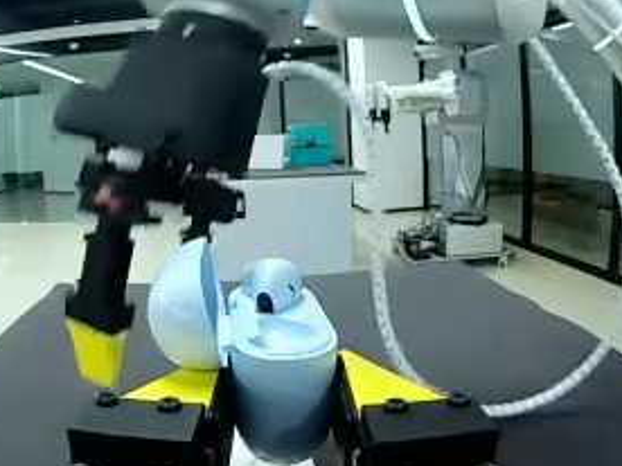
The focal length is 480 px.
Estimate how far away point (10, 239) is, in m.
3.928
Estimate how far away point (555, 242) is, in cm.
312.5
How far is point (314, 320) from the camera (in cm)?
10.8
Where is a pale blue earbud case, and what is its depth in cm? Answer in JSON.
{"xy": [285, 383], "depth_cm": 9.8}
